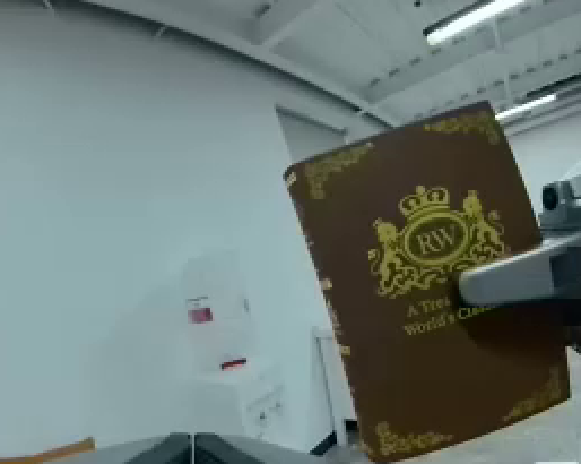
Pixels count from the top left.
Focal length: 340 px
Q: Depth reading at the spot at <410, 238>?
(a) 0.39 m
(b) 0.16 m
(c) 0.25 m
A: (c) 0.25 m
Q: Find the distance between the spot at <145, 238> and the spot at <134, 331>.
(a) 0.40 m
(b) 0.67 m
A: (a) 0.40 m
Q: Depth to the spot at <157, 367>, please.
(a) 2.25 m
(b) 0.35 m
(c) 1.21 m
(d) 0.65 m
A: (c) 1.21 m
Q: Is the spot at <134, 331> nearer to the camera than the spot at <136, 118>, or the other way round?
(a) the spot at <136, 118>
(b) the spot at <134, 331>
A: (b) the spot at <134, 331>
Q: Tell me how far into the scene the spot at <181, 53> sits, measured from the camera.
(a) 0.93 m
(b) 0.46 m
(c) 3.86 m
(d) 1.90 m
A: (d) 1.90 m
